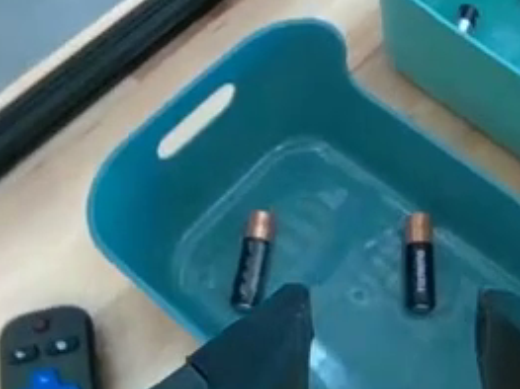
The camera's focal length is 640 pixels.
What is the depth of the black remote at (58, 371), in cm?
27.5
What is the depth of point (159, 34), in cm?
37.4
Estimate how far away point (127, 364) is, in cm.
29.7
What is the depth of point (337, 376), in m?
0.30
